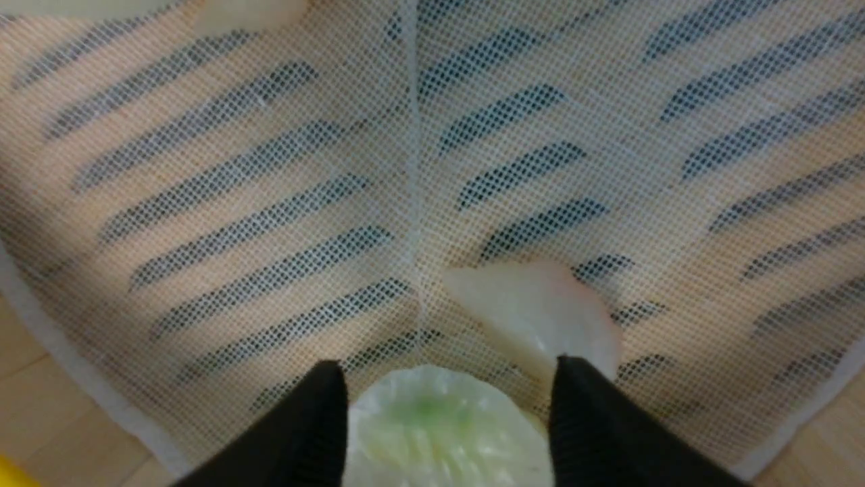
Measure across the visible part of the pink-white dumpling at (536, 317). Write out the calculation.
Physical span ~ 2.3 cm
Edges: (502, 352), (575, 279)
Span in the image = sqrt((575 - 502)**2 + (352 - 279)**2) = 103 px
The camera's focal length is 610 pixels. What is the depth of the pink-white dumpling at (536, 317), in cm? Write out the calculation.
Depth = focal length * physical span / span in the image = 610 * 2.3 / 103 = 13.6 cm
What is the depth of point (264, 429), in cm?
8.7
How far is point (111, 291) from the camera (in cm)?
14.2
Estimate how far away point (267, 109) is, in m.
0.132
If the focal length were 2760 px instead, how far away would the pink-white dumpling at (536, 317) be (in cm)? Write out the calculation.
Depth = focal length * physical span / span in the image = 2760 * 2.3 / 103 = 61.6 cm
